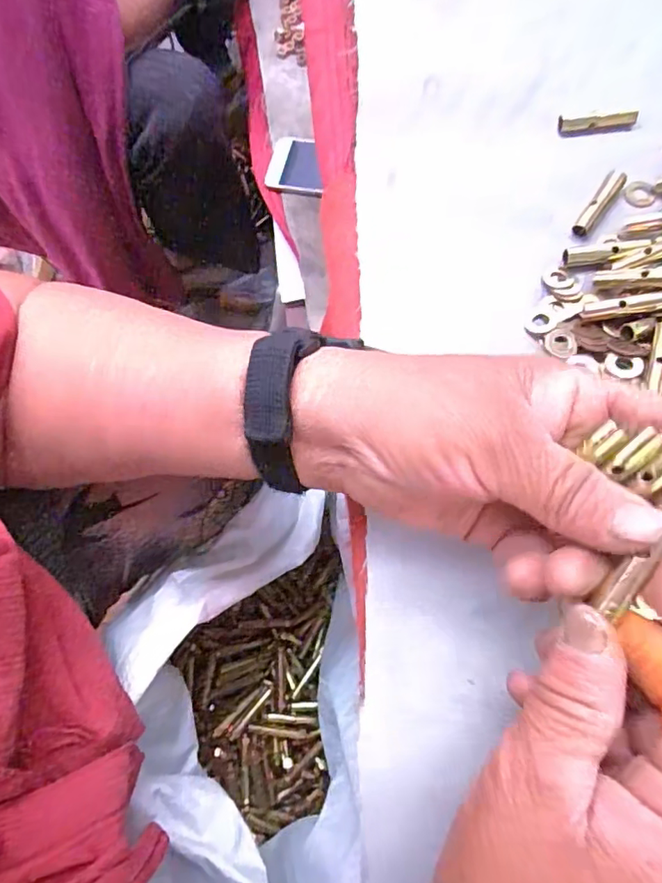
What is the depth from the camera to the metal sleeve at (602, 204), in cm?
29.8
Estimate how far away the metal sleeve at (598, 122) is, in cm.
31.8
